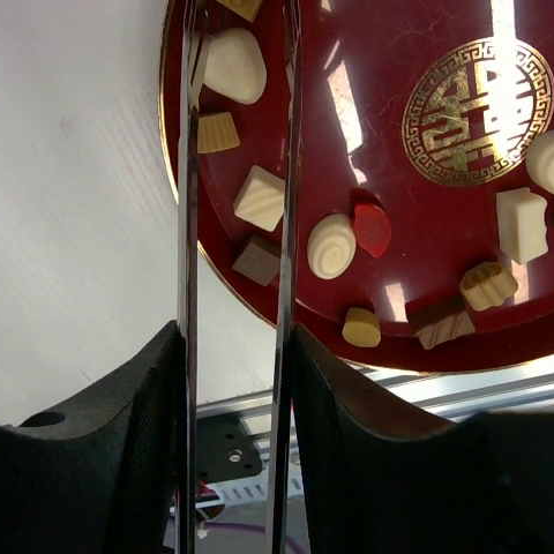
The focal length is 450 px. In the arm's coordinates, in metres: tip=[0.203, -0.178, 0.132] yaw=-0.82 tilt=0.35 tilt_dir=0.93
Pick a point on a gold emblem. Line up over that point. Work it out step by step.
Gold emblem: at (480, 104)
Where the gripper would land: (248, 213)
Offset right in the image ≈ 0.111 m
Offset up in the image ≈ 0.054 m
Image right, in the arm's axes = (cos(yaw), sin(yaw)) = (cos(-0.82), sin(-0.82)) = (0.682, -0.731)
Image up, in the arm's axes = (-sin(yaw), cos(yaw)) = (0.731, 0.682)
Move = offset right × image right + offset up × image up = 0.111 × (0.682, -0.731) + 0.054 × (0.731, 0.682) = (0.115, -0.044) m
Goal = tip + move = (0.203, -0.178) + (0.115, -0.044) = (0.318, -0.222) m
Distance to move = √(0.115² + (-0.044)²) = 0.123 m
Lined up before the move (within 0.02 m)? 0.123 ≥ 0.02, so no
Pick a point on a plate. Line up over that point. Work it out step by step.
Plate: at (383, 60)
Where the gripper would land: (248, 213)
Offset right in the image ≈ 0.061 m
Offset up in the image ≈ 0.073 m
Image right, in the arm's axes = (cos(yaw), sin(yaw)) = (cos(-0.82), sin(-0.82)) = (0.682, -0.731)
Image up, in the arm's axes = (-sin(yaw), cos(yaw)) = (0.731, 0.682)
Move = offset right × image right + offset up × image up = 0.061 × (0.682, -0.731) + 0.073 × (0.731, 0.682) = (0.095, 0.005) m
Goal = tip + move = (0.203, -0.178) + (0.095, 0.005) = (0.298, -0.173) m
Distance to move = √(0.095² + 0.005²) = 0.095 m
Lined up before the move (within 0.02 m)? 0.095 ≥ 0.02, so no
